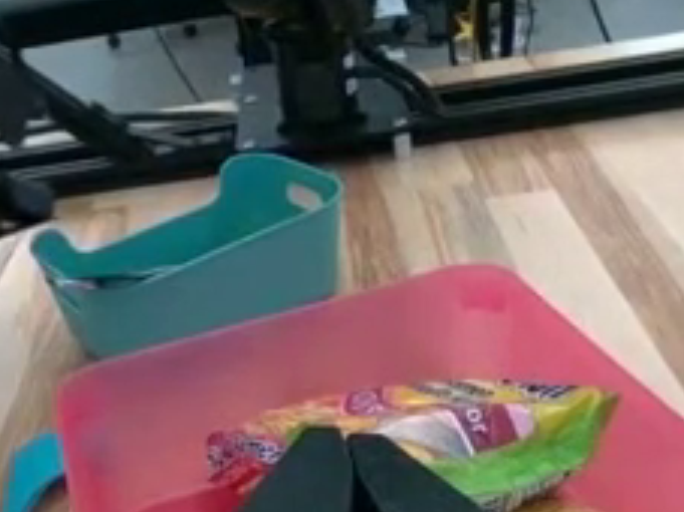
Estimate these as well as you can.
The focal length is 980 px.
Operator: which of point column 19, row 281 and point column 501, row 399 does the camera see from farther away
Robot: point column 19, row 281
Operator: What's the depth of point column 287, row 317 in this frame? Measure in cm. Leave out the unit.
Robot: 38.7
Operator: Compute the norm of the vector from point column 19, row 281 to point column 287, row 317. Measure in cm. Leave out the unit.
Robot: 28.1
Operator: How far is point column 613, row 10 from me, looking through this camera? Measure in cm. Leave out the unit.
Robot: 382.3
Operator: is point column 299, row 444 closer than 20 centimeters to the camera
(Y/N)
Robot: Y
